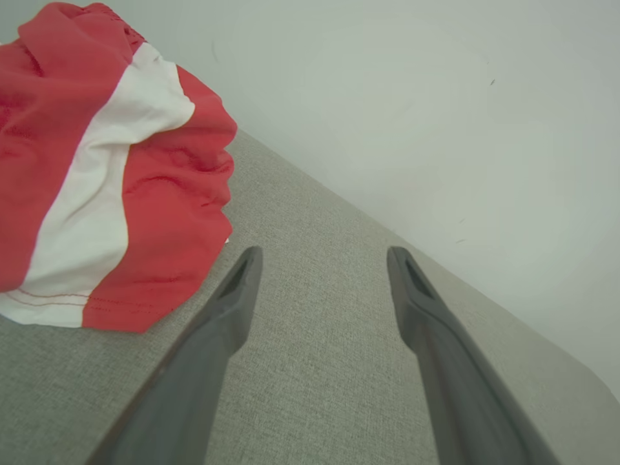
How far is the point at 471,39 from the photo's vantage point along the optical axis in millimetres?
439

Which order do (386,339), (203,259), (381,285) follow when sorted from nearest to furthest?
(203,259) → (386,339) → (381,285)

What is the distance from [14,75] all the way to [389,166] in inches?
19.78

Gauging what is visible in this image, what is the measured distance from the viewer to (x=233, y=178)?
0.305 metres

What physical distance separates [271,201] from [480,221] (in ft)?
1.487

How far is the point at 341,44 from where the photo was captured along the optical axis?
1.542 ft

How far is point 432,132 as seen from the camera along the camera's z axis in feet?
1.696

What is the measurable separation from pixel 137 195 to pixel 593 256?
0.771 metres

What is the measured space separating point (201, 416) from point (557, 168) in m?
0.644

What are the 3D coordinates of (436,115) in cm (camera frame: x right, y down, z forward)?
(20.4, -18.8, 50.1)

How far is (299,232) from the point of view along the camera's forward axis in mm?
301

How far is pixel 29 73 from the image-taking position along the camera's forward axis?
15.5 cm

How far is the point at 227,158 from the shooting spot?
0.783ft

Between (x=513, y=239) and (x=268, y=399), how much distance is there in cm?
59.2

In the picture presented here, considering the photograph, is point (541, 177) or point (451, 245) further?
point (451, 245)

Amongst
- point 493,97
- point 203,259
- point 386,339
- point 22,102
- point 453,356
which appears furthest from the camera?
point 493,97

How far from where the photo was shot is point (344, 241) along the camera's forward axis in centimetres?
33.7

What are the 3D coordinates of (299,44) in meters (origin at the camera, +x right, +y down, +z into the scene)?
(-0.016, -0.289, 0.479)

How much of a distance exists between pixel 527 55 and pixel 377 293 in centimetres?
42.9

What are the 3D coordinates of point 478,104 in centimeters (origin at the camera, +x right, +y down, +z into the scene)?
(26.4, -20.2, 48.3)

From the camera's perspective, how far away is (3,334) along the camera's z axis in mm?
143

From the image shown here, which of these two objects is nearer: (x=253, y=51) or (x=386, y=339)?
(x=386, y=339)

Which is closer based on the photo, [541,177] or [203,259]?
[203,259]
